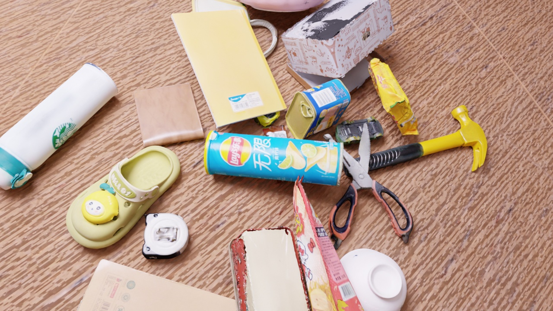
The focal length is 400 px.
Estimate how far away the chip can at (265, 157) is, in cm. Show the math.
Opposite edges: (204, 151), (342, 164)
True span across the line of sight ≈ 21.9 cm
Span in the image = √((342 − 204)² + (164 − 151)²) = 139 px
Depth = focal length × true span / span in the image = 400 × 21.9 / 139 = 63.0 cm
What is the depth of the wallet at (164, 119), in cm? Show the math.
Opposite edges: (138, 120), (197, 110)
True span across the line of sight ≈ 10.3 cm
Span in the image = √((197 − 138)² + (120 − 110)²) = 60 px
Depth = focal length × true span / span in the image = 400 × 10.3 / 60 = 68.7 cm
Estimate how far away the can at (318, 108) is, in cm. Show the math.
Opposite edges: (286, 122), (349, 93)
True span across the line of sight ≈ 12.1 cm
Span in the image = √((349 − 286)² + (122 − 93)²) = 69 px
Depth = focal length × true span / span in the image = 400 × 12.1 / 69 = 70.1 cm
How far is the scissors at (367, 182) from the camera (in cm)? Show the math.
Opposite edges: (366, 124), (335, 248)
True span across the line of sight ≈ 21.4 cm
Span in the image = √((366 − 335)² + (248 − 124)²) = 128 px
Depth = focal length × true span / span in the image = 400 × 21.4 / 128 = 66.9 cm
